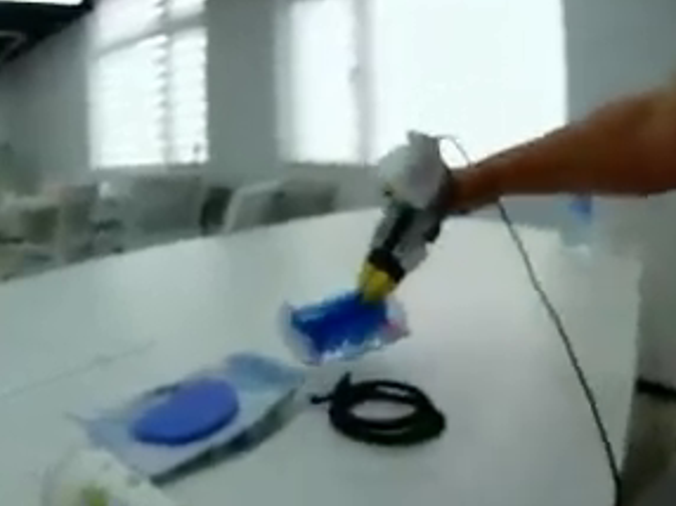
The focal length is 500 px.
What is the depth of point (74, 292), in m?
0.926
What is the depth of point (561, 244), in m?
1.366
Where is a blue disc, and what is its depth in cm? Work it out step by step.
Position in the image: (190, 410)
Opposite edges: (130, 431), (235, 396)
Size in the image = √((235 − 130)² + (431 − 396)²) = 111 px
Real size ≈ 10.6 cm
Depth = focal length × real size / size in the image = 500 × 10.6 / 111 = 47.7 cm
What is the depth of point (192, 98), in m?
3.387
